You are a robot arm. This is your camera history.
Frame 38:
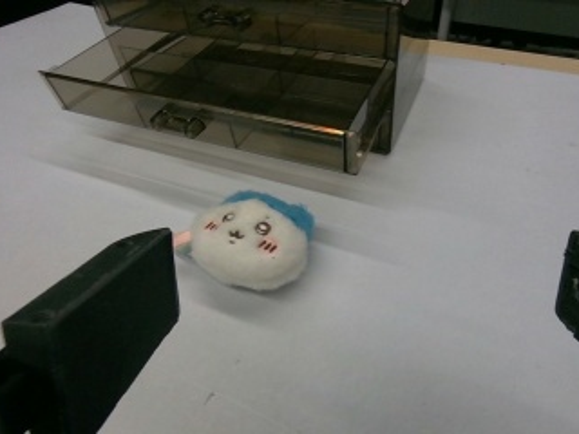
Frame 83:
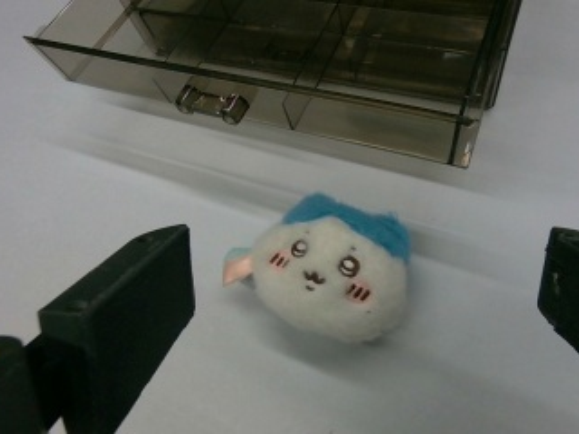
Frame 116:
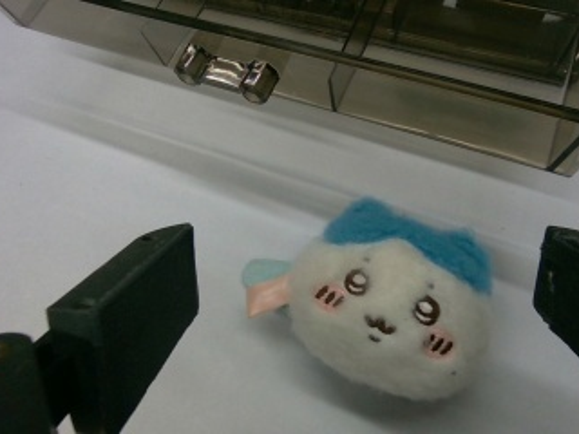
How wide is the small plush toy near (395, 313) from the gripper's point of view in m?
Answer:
About 0.060 meters.
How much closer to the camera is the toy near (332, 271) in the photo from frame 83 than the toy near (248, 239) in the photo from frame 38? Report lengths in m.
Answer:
0.049 meters.
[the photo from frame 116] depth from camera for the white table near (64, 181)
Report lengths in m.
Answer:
About 0.176 meters.
